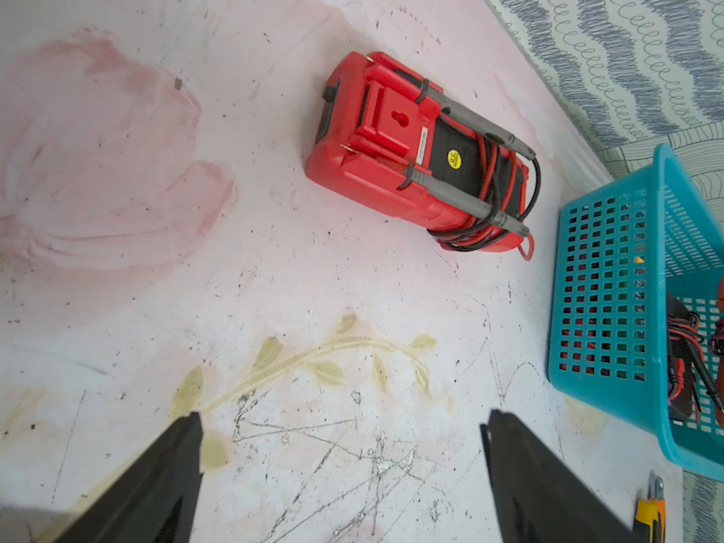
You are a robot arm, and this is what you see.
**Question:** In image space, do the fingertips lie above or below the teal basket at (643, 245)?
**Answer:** below

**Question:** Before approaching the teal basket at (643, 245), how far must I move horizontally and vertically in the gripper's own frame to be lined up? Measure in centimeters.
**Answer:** right 27.1, then down 8.0

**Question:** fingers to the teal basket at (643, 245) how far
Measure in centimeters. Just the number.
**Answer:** 36.6

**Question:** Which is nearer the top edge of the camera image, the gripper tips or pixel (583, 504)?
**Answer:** the gripper tips

